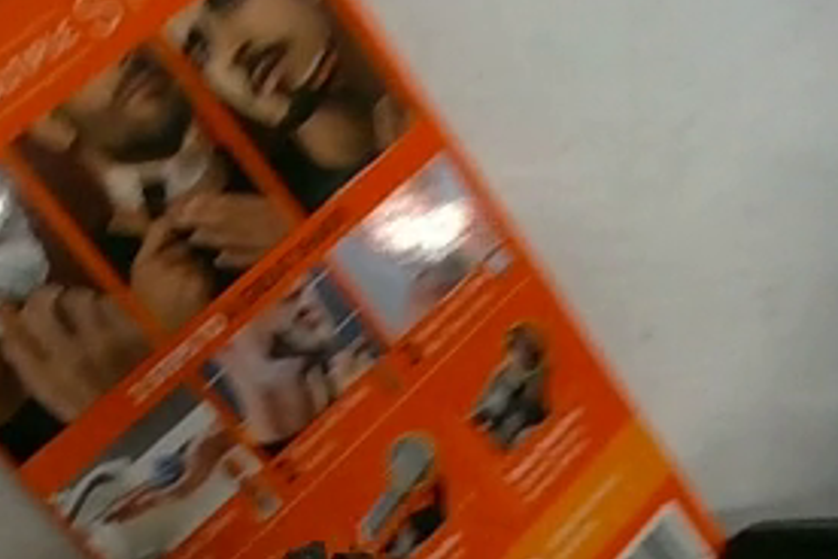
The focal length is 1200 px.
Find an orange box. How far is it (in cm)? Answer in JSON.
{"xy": [71, 101], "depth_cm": 19.0}
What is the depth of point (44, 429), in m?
0.19
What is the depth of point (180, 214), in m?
0.20
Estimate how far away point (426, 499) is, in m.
0.22
